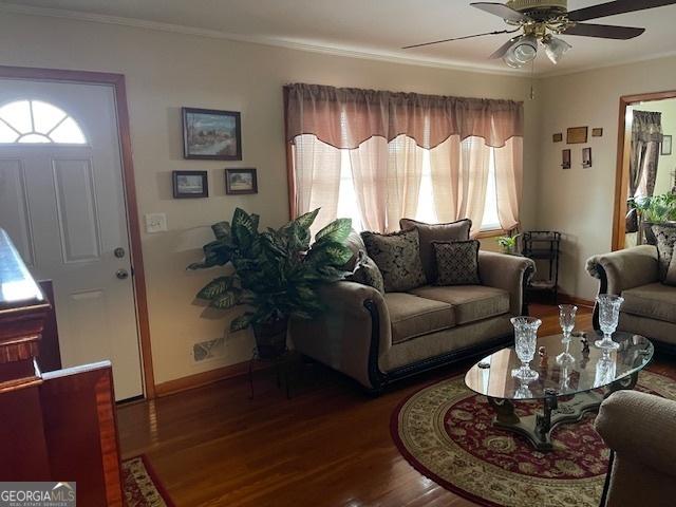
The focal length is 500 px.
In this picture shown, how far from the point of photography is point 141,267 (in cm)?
325

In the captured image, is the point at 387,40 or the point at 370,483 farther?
the point at 387,40

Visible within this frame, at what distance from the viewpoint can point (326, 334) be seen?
3.52 m

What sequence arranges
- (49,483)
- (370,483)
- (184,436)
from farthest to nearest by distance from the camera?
(184,436) → (370,483) → (49,483)

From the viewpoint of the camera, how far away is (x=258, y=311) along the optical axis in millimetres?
3287

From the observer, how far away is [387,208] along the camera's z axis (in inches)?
171

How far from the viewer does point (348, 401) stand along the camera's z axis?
10.6 feet

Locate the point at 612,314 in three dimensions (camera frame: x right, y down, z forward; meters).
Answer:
(1.56, 0.35, 2.86)

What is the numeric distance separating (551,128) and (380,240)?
2.81 meters

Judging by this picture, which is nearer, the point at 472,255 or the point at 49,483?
the point at 49,483

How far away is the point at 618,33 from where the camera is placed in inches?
103

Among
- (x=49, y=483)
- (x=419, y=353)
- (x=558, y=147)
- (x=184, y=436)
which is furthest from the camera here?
(x=558, y=147)

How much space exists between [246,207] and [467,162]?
7.69 feet

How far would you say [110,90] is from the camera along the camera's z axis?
3.07 m

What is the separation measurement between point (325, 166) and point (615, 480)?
2.94 metres

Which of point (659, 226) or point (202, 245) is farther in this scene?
point (659, 226)

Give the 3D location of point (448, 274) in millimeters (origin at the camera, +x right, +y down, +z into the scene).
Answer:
(898, 168, 4082)

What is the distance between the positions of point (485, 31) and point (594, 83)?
2117 mm

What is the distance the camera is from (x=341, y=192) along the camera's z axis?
13.8ft

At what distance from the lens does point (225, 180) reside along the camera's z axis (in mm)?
3543

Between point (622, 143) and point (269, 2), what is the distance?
12.4 feet

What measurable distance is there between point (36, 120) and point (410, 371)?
9.05ft

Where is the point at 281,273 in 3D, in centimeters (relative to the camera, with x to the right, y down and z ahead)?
(-37, 13, 324)
